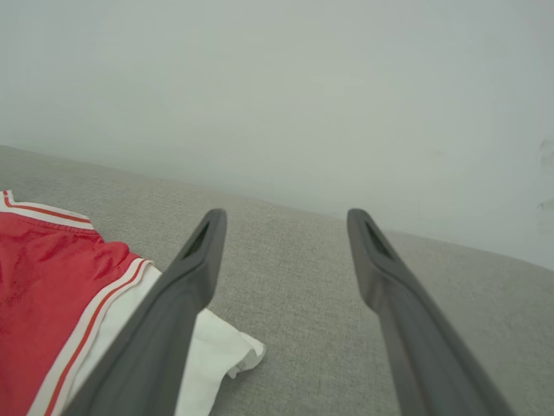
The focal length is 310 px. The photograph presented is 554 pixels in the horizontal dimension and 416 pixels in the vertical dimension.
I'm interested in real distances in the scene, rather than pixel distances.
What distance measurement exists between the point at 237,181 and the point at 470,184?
0.424m

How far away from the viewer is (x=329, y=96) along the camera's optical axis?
0.498 metres

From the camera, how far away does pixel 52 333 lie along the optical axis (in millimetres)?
202

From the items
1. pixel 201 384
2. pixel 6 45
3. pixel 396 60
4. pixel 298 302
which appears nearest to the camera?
pixel 201 384

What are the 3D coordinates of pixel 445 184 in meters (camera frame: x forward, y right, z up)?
(0.516, 0.293, 0.041)

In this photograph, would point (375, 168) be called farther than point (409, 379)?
Yes

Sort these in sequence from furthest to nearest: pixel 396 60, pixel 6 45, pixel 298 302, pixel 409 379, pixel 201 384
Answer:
pixel 6 45 > pixel 396 60 > pixel 298 302 > pixel 201 384 > pixel 409 379

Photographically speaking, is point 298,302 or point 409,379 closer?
point 409,379

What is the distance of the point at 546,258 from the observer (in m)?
0.530

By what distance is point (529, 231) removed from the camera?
516 millimetres

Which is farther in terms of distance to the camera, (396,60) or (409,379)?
(396,60)

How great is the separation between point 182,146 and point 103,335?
0.462 m

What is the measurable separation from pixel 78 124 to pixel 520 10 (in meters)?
0.813

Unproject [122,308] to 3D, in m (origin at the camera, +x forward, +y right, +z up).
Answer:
(0.220, -0.112, -0.073)

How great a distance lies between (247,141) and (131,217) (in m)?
0.291

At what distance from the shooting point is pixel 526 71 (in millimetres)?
413

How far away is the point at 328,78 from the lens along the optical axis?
1.593 ft

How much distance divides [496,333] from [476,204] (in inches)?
12.97

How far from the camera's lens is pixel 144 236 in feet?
1.004

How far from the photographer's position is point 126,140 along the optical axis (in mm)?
637

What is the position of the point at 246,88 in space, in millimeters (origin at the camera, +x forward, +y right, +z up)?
(525, -53, 209)

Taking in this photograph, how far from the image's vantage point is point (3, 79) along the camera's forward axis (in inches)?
25.49
